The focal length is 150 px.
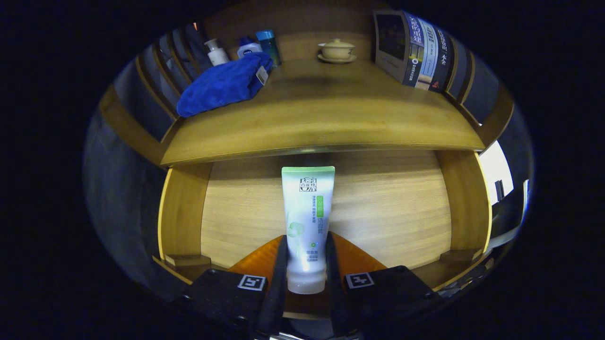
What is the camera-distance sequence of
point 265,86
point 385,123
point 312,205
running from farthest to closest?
point 265,86 → point 385,123 → point 312,205

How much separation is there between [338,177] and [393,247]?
0.15 metres

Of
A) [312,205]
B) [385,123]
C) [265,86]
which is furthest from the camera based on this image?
[265,86]

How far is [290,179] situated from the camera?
0.13 m

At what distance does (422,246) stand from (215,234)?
33.7cm

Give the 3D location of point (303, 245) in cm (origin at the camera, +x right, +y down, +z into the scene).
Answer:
(-0.3, 6.7, 11.9)

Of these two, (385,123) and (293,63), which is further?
(293,63)

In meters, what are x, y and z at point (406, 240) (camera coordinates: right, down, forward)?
(0.151, 0.110, 0.178)

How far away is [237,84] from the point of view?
19.0 centimetres

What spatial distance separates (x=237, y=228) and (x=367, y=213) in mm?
187

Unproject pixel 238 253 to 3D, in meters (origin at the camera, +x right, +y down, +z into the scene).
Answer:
(-0.101, 0.134, 0.189)

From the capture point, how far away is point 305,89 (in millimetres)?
222

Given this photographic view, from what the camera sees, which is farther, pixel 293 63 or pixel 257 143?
pixel 293 63

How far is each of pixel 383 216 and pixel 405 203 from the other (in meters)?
0.04

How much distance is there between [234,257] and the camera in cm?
18.8

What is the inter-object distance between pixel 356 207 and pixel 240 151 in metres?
0.17

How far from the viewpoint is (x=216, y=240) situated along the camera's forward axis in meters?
0.20

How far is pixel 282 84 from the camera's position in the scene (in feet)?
0.78

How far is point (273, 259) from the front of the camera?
9.6 cm

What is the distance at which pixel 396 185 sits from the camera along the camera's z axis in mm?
199

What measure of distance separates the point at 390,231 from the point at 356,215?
61 mm

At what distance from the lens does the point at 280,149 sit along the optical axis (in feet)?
0.57
